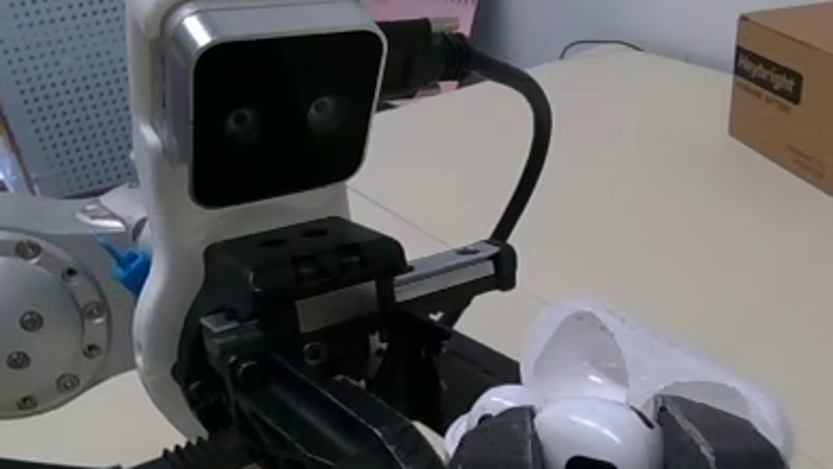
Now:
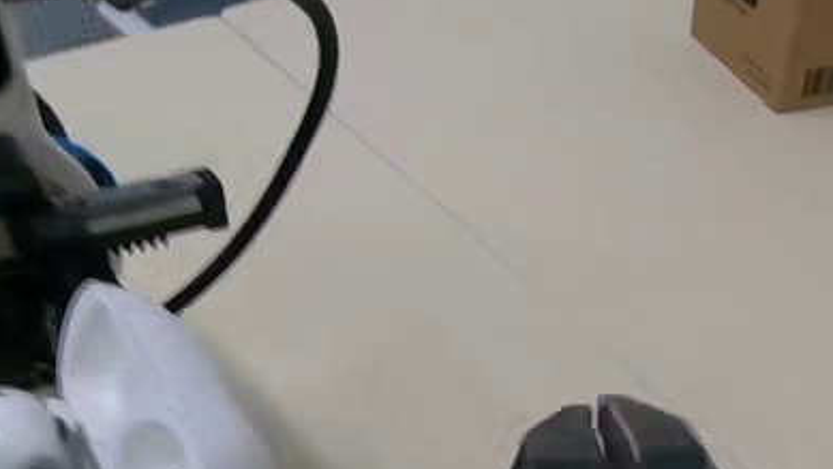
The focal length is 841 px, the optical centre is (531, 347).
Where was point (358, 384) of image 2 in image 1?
hidden
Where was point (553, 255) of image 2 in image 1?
[661, 336]
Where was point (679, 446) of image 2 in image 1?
on the gripper
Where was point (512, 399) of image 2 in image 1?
hidden
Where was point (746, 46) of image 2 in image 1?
[792, 139]
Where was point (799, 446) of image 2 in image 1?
out of view
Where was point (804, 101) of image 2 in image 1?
out of view
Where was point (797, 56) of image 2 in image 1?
out of view
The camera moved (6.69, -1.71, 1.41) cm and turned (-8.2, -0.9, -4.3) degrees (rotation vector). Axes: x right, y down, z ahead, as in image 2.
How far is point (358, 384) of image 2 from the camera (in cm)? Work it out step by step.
Match in image 1: hidden, so can't triangulate
Estimated depth ≈ 35.2 cm
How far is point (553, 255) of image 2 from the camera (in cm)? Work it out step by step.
Match in image 1: (661, 336)
Lens distortion: small
Corrected for the turn = (661, 336) rotated by (8.2, 0.9, 4.3) degrees = (681, 225)
Disparity in x = 681 - 553 = 128 px
Pixels from centre = 681 - 531 = 150 px
Depth = (focal length * move right - pixels from centre * move ahead) / disparity = (841 * 6.69 - 150 * 1.41) / 128 = (5626.29 - 211.5) / 128 = 5414.79 / 128 = 42.3 cm
